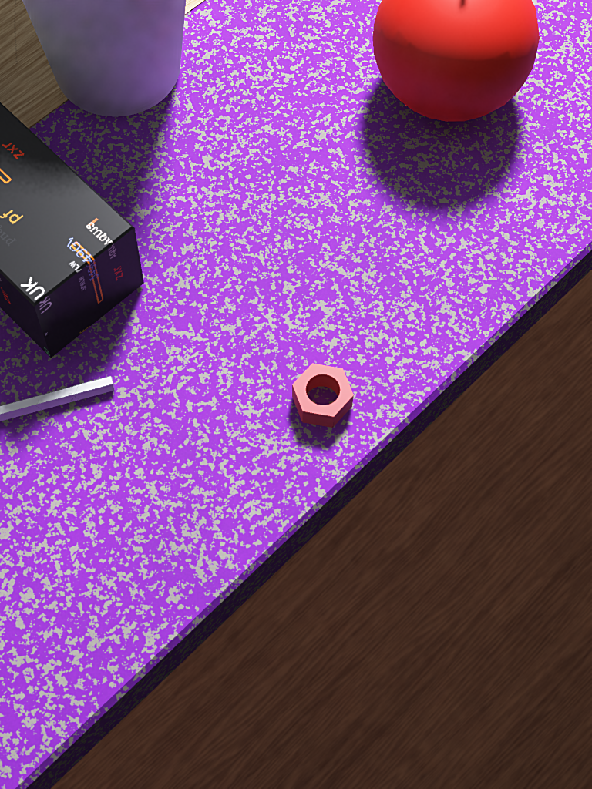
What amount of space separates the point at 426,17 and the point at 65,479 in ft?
0.700

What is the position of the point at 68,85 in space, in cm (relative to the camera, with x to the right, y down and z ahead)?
(-8.9, -12.1, 54.7)

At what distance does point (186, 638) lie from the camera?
0.476 m

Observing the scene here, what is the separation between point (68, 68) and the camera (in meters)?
0.532

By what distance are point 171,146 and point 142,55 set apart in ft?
0.140

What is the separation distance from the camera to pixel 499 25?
20.24 inches

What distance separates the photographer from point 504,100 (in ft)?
1.761

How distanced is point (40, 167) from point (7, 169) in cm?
1.2

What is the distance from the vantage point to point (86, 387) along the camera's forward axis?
50.4 centimetres

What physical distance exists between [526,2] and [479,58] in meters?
0.031

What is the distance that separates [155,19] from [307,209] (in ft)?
0.302

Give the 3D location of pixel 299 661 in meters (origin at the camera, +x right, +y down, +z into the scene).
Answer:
(0.003, 0.218, 1.144)

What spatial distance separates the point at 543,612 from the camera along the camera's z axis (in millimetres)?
1164

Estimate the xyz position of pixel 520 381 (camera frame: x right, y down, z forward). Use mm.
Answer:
(201, -11, 1254)

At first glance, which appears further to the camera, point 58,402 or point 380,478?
point 380,478

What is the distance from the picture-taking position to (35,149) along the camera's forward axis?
50.3 cm

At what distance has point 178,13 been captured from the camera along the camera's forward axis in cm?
52.2

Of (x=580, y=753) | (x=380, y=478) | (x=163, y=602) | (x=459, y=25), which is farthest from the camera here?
(x=380, y=478)

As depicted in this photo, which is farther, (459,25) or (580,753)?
(580,753)

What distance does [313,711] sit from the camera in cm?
112.7

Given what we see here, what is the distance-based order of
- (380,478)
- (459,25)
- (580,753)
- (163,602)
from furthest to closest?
(380,478) > (580,753) > (459,25) > (163,602)

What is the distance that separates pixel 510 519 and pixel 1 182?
0.780 meters
